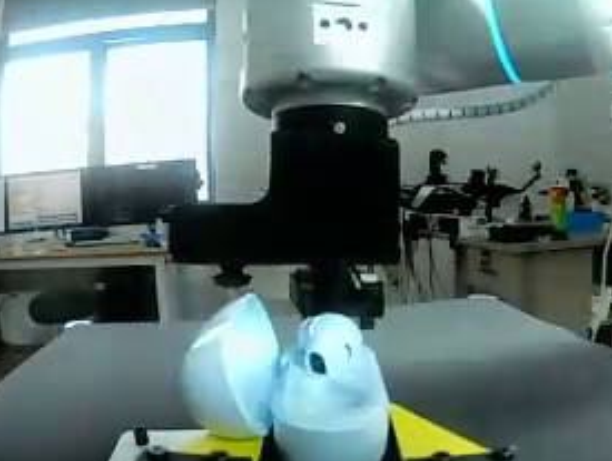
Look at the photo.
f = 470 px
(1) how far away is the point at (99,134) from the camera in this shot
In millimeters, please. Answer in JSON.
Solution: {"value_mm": 2708}
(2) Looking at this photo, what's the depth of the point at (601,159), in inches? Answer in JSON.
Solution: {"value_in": 110.9}
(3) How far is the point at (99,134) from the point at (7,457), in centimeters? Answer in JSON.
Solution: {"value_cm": 277.4}
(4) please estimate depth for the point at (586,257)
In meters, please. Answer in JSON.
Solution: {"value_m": 1.516}
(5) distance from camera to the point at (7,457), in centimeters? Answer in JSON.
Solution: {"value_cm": 27.1}
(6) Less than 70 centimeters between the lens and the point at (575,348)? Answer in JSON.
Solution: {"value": true}
